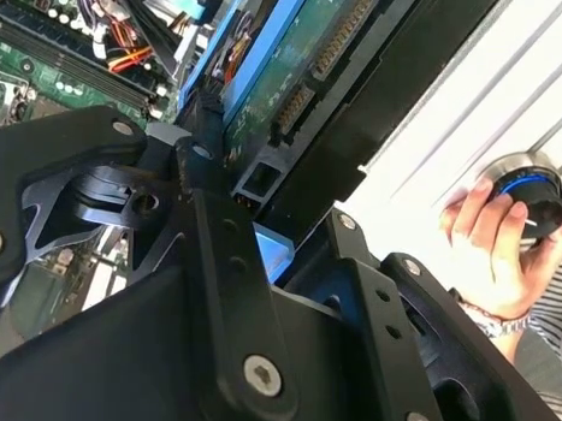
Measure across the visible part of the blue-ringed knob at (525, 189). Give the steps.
True size ≈ 7.7 cm
Edges: (500, 156), (555, 229)
Size in the image = √((555 − 500)² + (229 − 156)²) = 91 px
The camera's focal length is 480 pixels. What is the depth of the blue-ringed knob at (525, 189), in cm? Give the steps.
Depth = focal length × true size / size in the image = 480 × 7.7 / 91 = 40.6 cm
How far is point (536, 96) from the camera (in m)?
0.41
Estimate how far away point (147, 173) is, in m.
0.11
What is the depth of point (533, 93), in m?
0.41
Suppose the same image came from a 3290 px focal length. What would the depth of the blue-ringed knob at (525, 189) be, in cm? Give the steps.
Depth = focal length × true size / size in the image = 3290 × 7.7 / 91 = 278.4 cm
